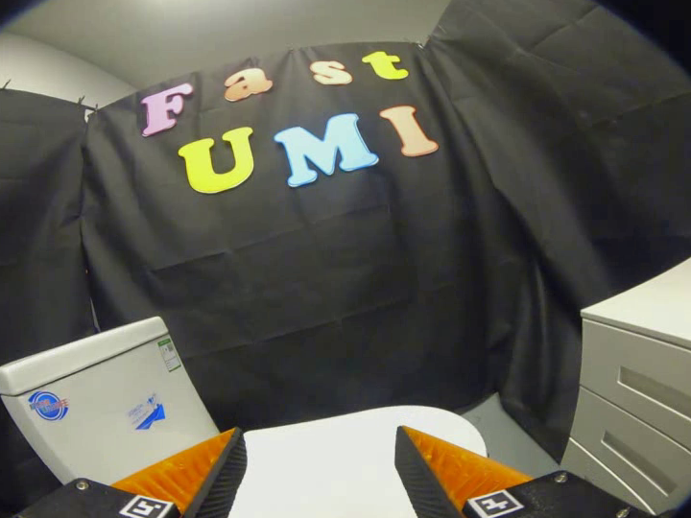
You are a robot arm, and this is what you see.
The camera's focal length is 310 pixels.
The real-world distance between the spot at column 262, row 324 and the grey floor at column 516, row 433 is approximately 105 centimetres.
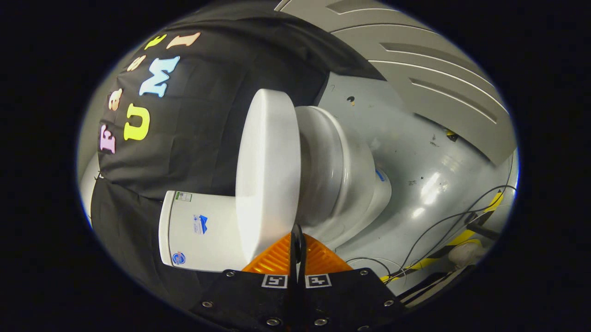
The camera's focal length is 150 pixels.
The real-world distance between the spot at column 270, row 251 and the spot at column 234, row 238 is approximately 40 centimetres.
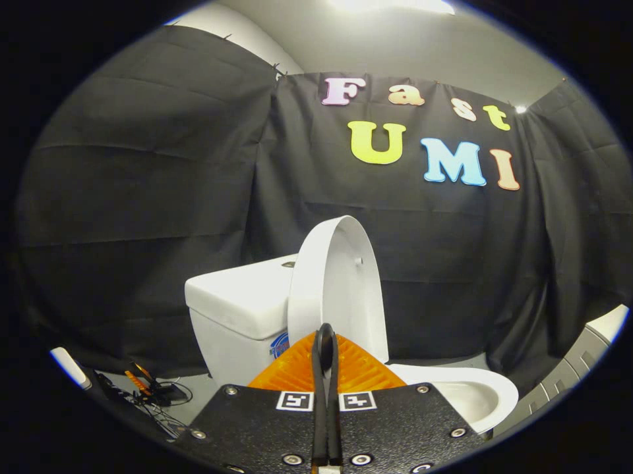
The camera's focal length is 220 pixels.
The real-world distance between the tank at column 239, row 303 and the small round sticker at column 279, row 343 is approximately 5 centimetres.
